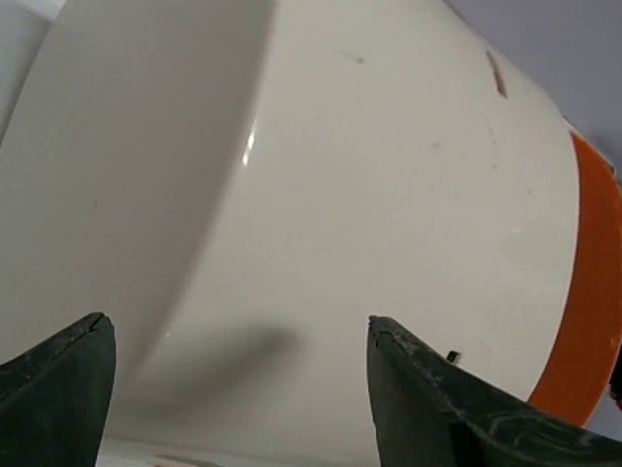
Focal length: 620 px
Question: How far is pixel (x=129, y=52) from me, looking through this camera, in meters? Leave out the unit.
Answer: 0.206

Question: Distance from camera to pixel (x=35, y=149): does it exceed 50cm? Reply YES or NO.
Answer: NO

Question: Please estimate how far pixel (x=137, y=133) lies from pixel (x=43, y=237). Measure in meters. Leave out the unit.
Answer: 0.061

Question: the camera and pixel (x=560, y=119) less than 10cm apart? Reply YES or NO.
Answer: NO

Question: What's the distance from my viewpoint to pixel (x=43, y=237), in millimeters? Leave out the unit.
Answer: 212

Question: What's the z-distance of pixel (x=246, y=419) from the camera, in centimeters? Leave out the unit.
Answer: 18.0

